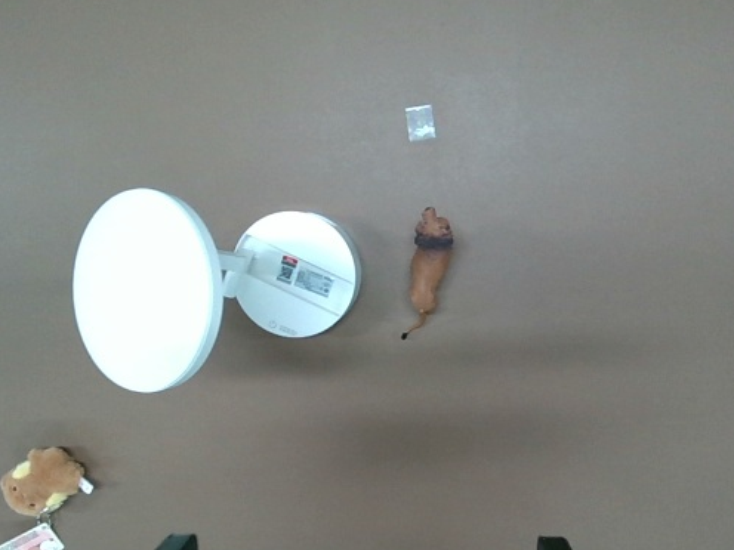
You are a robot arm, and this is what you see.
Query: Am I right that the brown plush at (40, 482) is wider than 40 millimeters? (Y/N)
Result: Y
